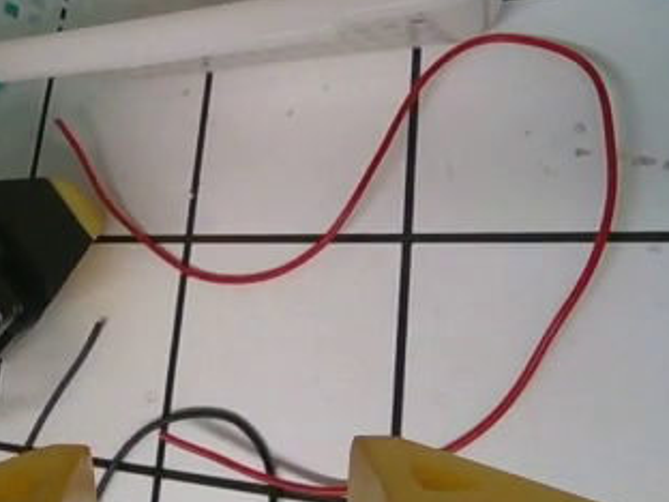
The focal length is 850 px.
closest to lens, the point at (80, 284) or the point at (247, 41):
point at (247, 41)
camera range to the point at (342, 228) (m):
0.351
the point at (155, 252) camera range (m):
0.379
distance camera to the point at (631, 204) (m):
0.313
